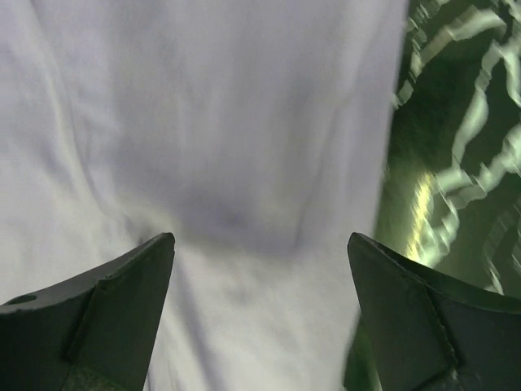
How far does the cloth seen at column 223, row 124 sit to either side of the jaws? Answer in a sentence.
Compared with the fingertips, the cloth sits off to the side by 19 millimeters to the left.
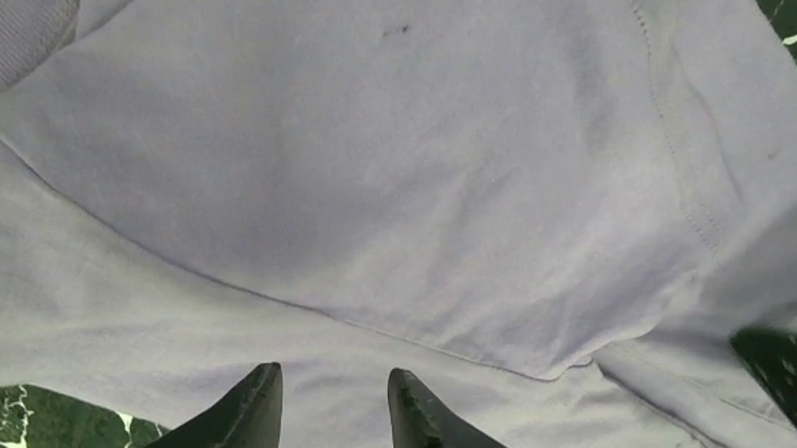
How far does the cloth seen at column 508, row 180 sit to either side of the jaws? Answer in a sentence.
Compared with the fingertips, the cloth sits off to the side by 60 millimeters to the right.
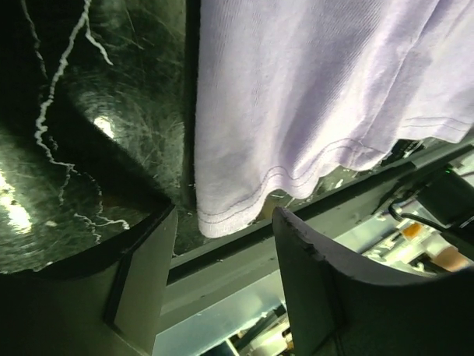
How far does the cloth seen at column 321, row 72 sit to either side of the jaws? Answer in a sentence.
Compared with the fingertips, the cloth seen at column 321, row 72 sits off to the side by 36 millimeters to the right.
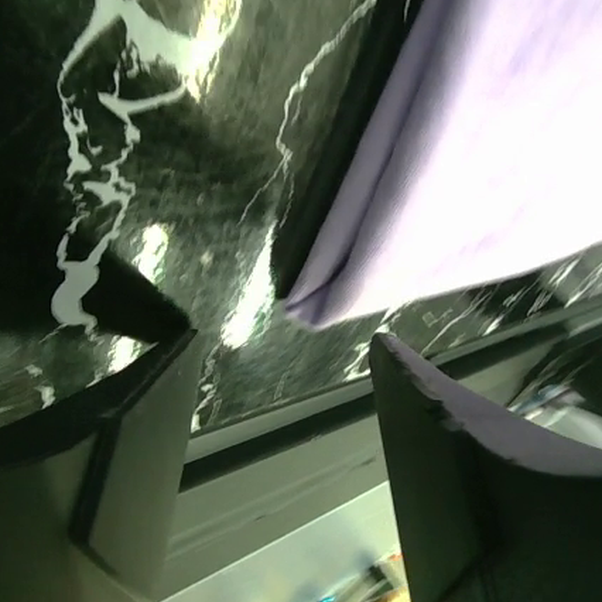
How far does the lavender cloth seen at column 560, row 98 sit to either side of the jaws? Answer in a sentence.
Compared with the fingertips, the lavender cloth sits off to the side by 77 millimeters to the right.
